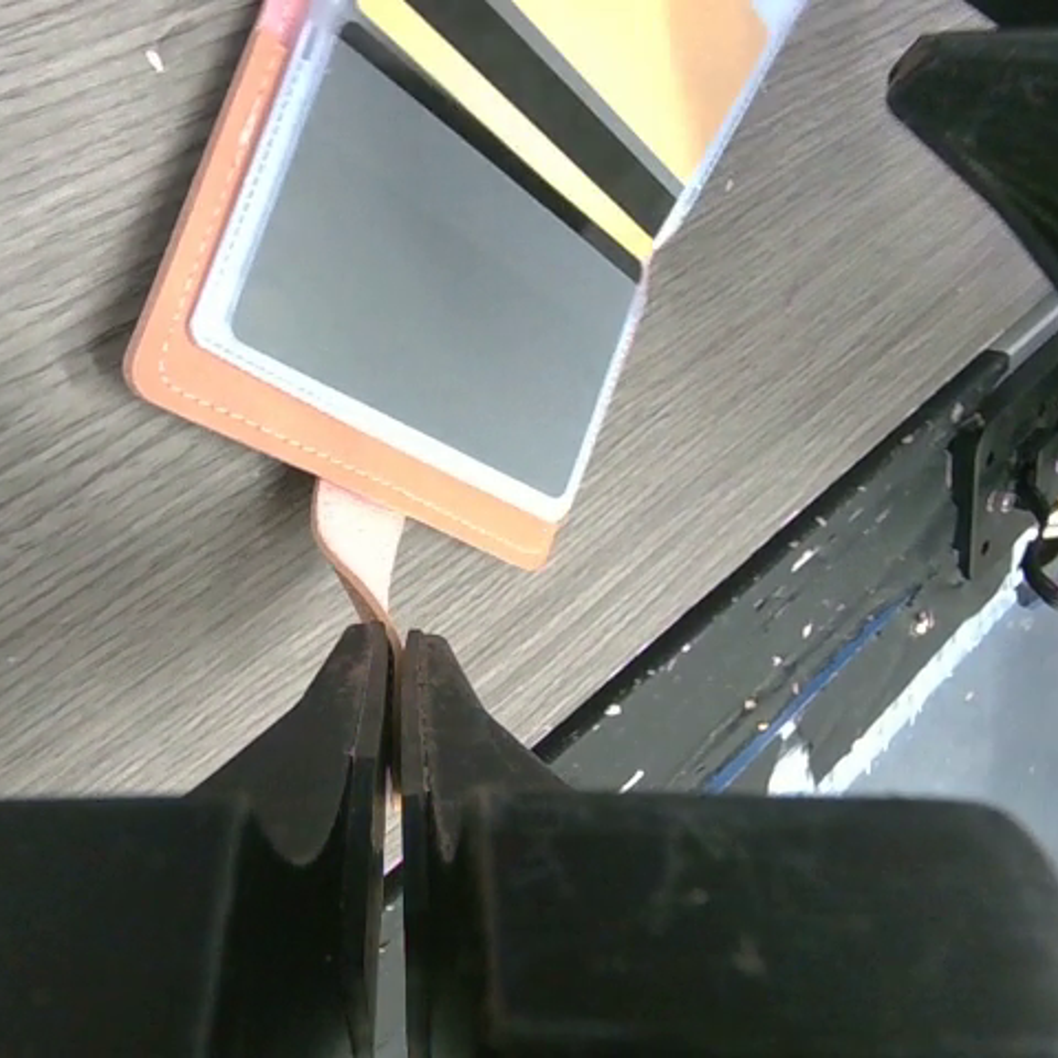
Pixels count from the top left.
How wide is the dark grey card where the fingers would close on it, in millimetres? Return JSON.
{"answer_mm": 49}
